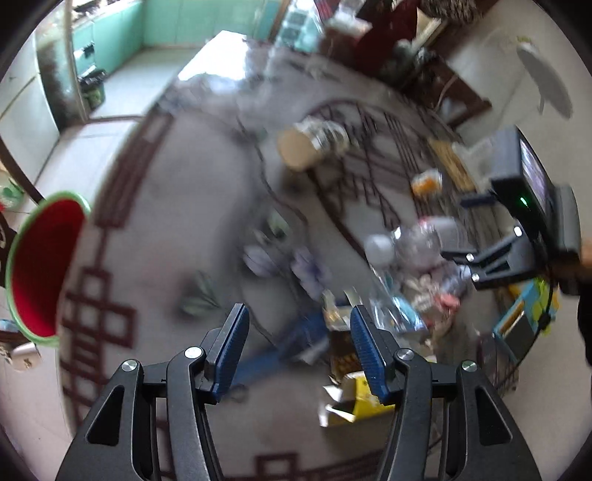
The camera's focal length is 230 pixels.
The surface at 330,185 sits 0.28 metres from the camera.
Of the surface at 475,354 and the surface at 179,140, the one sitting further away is the surface at 475,354.
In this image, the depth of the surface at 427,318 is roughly 0.21 metres.
